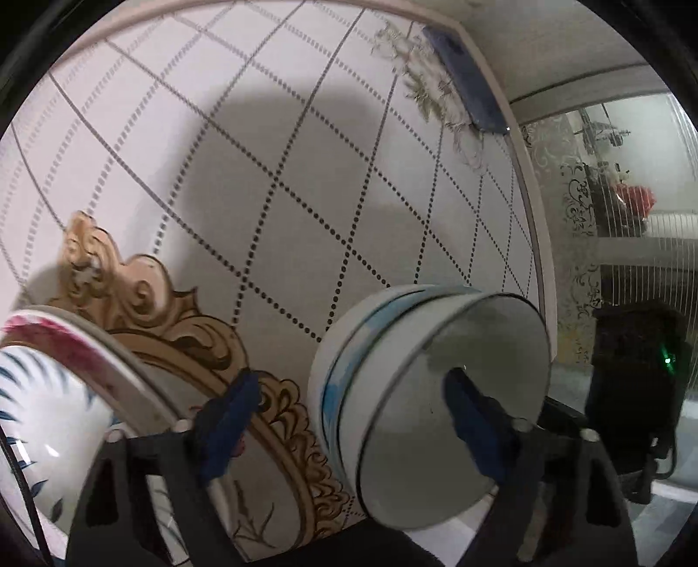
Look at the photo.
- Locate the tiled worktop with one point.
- [306, 175]
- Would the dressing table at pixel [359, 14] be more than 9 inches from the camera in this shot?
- I don't see the dressing table anywhere in the frame.
